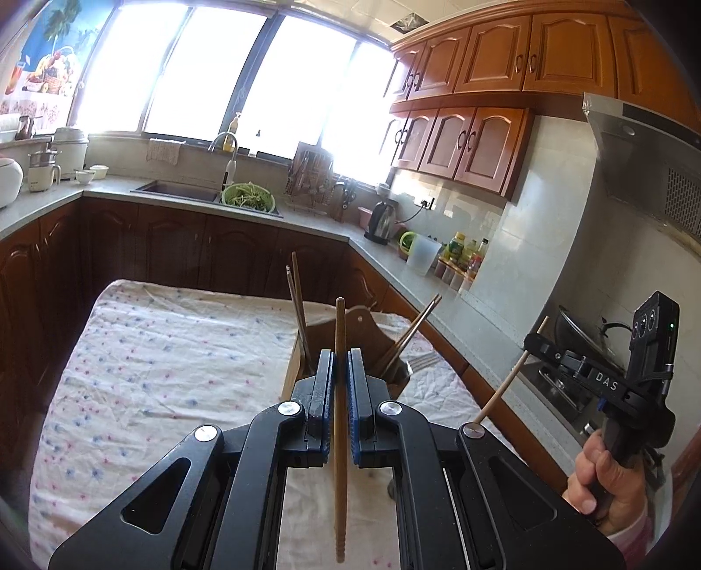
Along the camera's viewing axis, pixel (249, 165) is 1.52 metres out.
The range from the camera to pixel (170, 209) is 1.02 metres.
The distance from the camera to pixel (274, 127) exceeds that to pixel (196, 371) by 1.23 metres.
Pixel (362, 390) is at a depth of 0.09 metres.
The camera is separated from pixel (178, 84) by 1.22 metres.
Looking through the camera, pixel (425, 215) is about 1.67 metres away.
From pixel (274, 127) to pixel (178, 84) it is 0.82 metres.
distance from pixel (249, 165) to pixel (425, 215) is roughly 1.18 metres
